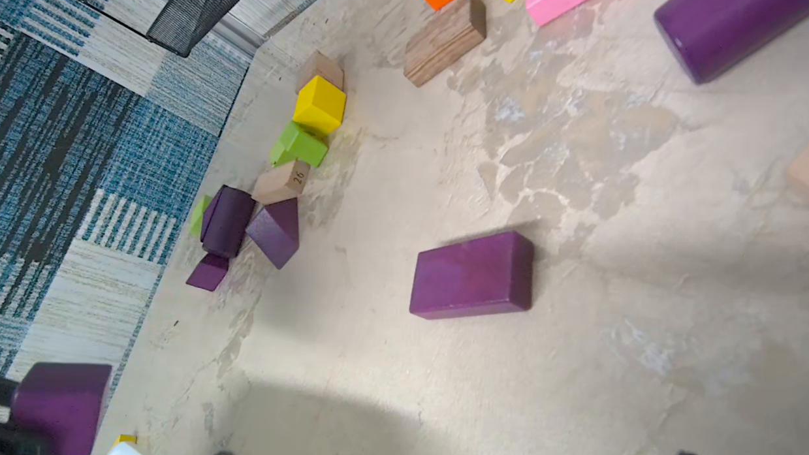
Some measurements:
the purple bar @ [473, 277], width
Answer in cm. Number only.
3.1
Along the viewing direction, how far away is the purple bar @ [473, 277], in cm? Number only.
18.9
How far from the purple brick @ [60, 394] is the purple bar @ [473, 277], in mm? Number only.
183
